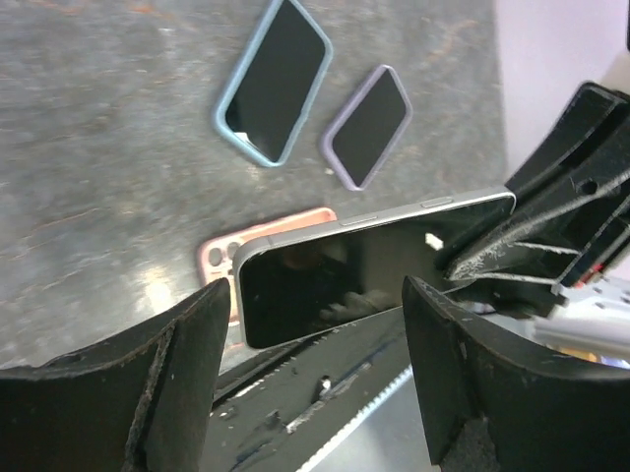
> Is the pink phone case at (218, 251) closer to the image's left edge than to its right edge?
Yes.
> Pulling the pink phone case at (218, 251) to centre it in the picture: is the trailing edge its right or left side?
Left.
